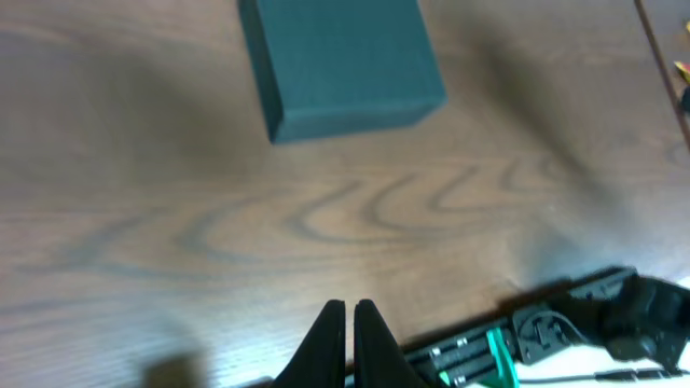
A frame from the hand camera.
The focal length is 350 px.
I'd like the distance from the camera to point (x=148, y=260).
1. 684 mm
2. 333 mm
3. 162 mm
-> 2
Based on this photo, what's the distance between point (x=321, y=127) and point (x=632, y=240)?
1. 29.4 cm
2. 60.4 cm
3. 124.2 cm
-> 2
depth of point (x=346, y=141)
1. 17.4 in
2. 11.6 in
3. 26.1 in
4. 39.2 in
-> 1
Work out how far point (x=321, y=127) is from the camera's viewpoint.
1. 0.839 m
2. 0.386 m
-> 2
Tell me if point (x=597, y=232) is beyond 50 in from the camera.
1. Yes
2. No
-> 2
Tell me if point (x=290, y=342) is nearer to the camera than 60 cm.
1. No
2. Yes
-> 2
